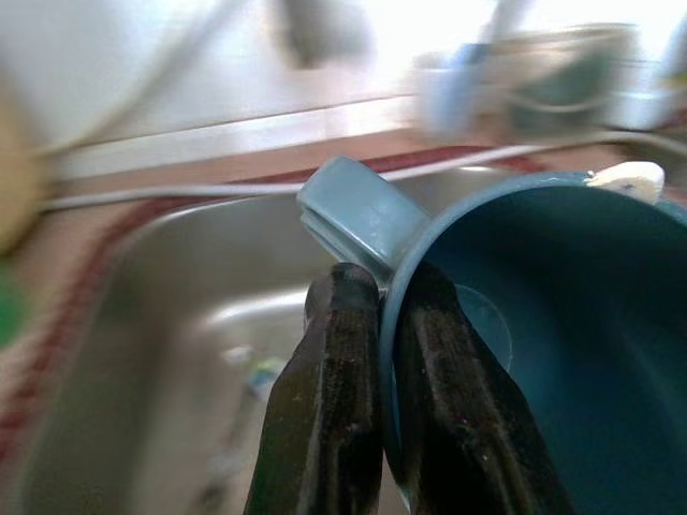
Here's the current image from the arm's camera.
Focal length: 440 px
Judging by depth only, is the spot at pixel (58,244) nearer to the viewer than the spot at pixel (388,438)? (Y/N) N
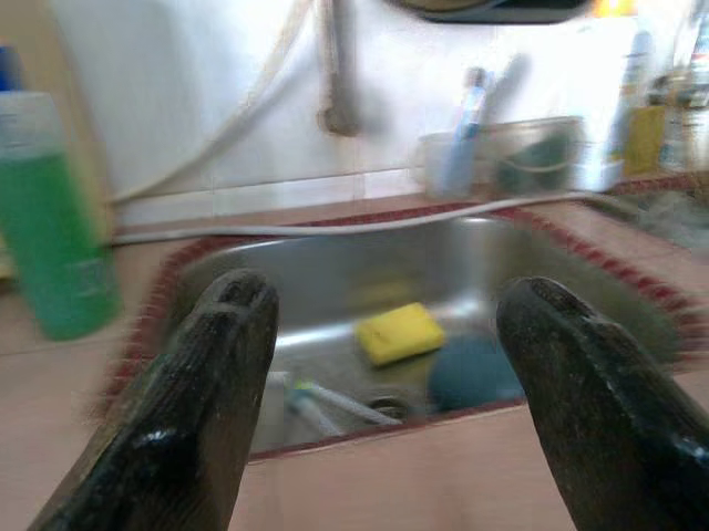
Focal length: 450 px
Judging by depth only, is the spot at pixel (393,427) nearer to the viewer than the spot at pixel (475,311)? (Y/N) Y
